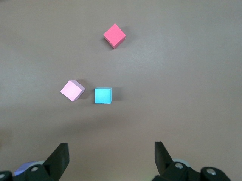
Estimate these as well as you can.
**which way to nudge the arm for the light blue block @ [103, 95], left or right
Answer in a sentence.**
With the gripper as reference, the light blue block @ [103, 95] sits to the left.

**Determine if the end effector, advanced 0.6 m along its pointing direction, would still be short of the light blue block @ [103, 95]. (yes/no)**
No

